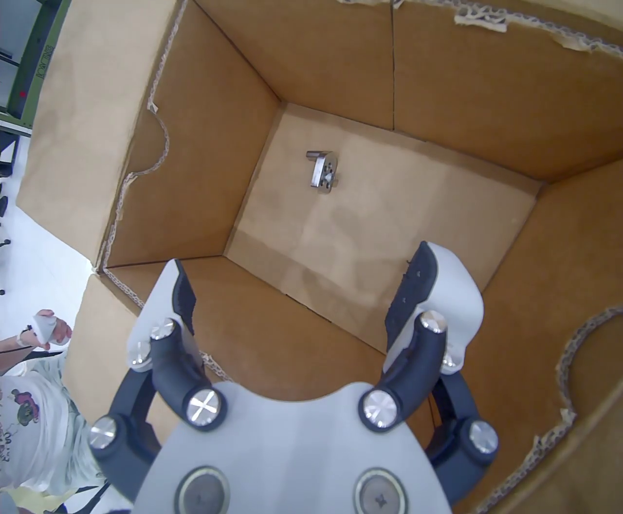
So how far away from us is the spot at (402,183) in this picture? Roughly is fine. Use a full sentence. The distance between the lens and the spot at (402,183) is 0.24m.
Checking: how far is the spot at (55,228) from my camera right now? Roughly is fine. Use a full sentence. The spot at (55,228) has a depth from the camera of 0.20m.
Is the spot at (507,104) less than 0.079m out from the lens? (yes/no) No
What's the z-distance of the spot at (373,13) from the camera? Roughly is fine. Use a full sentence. The range from the camera to the spot at (373,13) is 0.11m.
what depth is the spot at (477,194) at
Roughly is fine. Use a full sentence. Relative to the camera, the spot at (477,194) sits at a depth of 0.21m.
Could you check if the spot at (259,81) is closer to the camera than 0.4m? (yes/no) Yes
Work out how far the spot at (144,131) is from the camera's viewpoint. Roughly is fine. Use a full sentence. The scene depth at the spot at (144,131) is 0.17m.
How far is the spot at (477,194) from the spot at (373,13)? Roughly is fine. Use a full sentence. The distance from the spot at (477,194) to the spot at (373,13) is 0.18m.
